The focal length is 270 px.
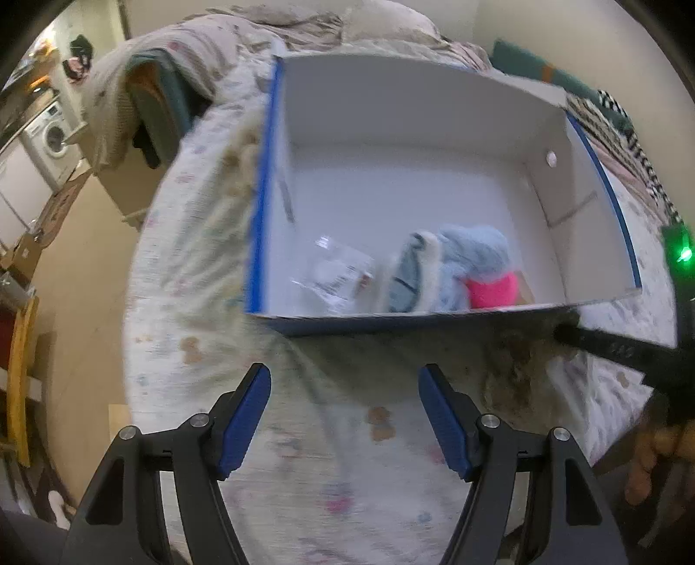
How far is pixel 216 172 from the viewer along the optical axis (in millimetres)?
296

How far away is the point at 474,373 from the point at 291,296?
0.575 feet

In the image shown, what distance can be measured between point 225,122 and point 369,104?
0.293 meters

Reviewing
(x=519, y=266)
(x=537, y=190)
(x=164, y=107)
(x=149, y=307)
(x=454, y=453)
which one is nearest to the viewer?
(x=454, y=453)

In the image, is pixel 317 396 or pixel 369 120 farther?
pixel 369 120

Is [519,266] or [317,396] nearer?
[317,396]

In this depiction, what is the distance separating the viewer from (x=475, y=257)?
0.588 ft

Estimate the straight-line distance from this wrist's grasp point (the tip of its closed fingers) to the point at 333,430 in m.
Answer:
0.087

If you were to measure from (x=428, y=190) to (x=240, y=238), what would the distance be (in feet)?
0.693

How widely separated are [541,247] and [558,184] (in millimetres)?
91

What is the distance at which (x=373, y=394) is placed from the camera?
0.659ft

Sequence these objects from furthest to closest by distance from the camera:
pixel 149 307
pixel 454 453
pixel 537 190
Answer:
pixel 537 190
pixel 149 307
pixel 454 453

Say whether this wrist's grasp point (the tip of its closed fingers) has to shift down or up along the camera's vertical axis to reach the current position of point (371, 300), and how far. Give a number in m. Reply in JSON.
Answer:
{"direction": "up", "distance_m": 0.031}

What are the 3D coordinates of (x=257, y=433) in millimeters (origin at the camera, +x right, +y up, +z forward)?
(-68, -107, 182)

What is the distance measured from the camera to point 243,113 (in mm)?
394

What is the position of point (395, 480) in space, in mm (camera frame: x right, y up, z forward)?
(38, -139, 165)

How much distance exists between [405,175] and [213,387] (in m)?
0.287

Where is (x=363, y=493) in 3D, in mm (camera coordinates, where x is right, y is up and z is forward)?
(14, -146, 159)

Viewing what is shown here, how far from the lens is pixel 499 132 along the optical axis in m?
0.246

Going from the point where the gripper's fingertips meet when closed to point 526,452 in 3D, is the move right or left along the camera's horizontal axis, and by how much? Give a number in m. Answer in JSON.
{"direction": "right", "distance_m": 0.056}

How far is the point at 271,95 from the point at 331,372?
218mm

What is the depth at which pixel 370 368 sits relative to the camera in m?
0.211

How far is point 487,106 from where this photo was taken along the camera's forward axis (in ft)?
0.691

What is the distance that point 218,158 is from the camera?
310 millimetres

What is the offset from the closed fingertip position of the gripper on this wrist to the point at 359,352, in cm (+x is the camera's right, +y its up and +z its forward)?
(1.2, -1.1, 8.6)

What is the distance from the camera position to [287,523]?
14.3cm

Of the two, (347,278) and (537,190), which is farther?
(537,190)
